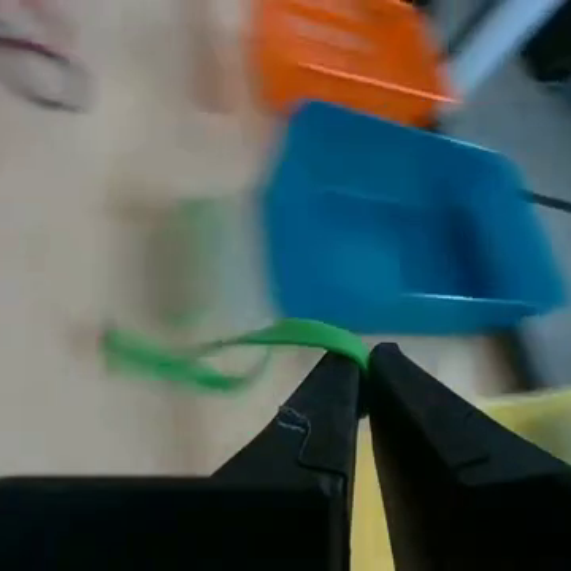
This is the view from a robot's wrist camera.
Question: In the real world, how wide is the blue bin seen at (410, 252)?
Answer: 7.7 inches

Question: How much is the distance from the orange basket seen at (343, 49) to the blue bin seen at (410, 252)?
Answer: 8.0 inches

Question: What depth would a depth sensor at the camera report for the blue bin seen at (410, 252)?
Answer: 14.8 inches

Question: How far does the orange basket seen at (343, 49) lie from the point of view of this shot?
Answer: 17.8 inches

